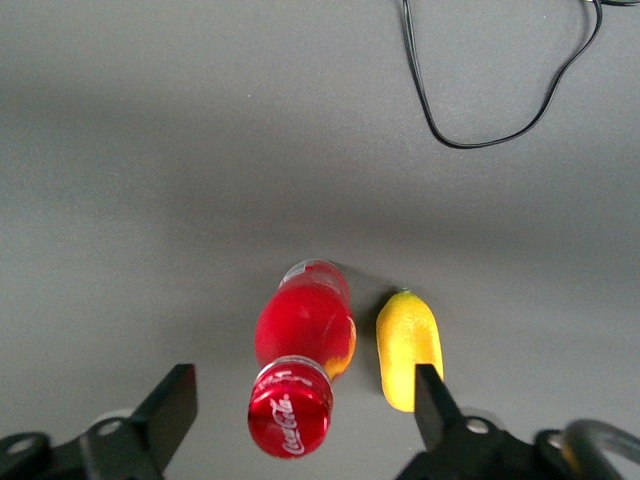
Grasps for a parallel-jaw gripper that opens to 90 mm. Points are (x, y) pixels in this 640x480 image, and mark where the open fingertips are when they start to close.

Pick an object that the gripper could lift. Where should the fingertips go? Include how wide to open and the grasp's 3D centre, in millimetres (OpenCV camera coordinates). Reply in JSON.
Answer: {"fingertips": [[233, 366], [358, 388]], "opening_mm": 50, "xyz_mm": [-11, 54, 151]}

